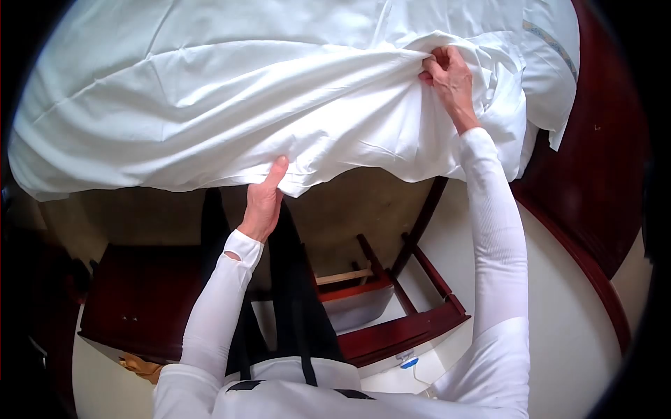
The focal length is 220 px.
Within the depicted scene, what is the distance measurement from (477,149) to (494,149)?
0.03 meters

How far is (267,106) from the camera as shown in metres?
0.25

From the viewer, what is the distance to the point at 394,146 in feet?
1.12

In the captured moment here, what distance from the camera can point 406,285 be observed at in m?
1.42

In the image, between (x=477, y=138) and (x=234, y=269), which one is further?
(x=234, y=269)

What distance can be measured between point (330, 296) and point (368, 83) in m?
0.90

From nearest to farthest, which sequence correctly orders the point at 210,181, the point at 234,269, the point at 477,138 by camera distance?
the point at 477,138 → the point at 234,269 → the point at 210,181

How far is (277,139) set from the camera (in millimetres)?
286

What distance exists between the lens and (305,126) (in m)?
0.28

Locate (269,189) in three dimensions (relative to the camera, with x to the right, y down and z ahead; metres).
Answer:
(-0.087, -0.029, 0.301)

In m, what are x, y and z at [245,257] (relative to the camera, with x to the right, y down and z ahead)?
(-0.124, 0.070, 0.296)

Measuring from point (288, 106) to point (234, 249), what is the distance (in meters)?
0.21

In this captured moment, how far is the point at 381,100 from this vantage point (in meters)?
0.28

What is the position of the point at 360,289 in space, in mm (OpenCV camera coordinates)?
(151, 403, 1036)

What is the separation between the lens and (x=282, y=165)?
0.31m

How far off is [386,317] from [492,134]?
1280 mm

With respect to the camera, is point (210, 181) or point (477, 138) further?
point (210, 181)

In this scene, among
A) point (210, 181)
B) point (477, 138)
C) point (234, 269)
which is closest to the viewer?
point (477, 138)

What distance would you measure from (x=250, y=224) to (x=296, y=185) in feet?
0.29

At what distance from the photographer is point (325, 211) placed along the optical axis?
3.746 ft

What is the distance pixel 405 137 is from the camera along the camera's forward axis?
0.34 metres

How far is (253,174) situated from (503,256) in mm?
363
